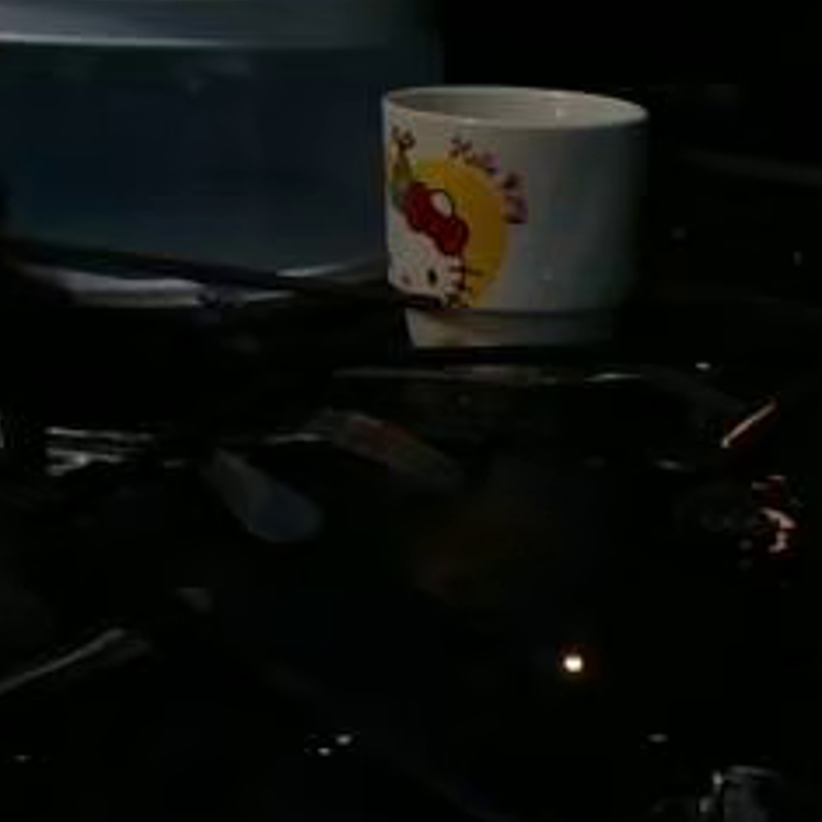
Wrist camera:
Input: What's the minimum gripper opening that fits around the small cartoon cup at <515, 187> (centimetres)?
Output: about 8.1 cm
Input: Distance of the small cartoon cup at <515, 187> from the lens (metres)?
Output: about 0.440 m
